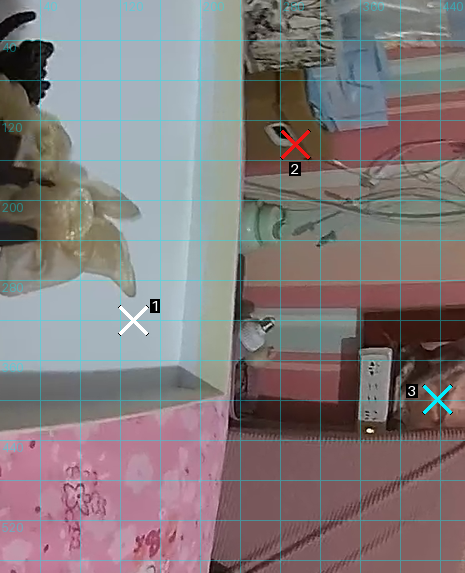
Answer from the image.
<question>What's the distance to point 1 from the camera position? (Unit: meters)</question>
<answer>0.27</answer>
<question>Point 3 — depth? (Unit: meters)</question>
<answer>0.92</answer>
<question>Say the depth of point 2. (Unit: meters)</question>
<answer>0.95</answer>
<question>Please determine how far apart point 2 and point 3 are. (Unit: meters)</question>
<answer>0.59</answer>
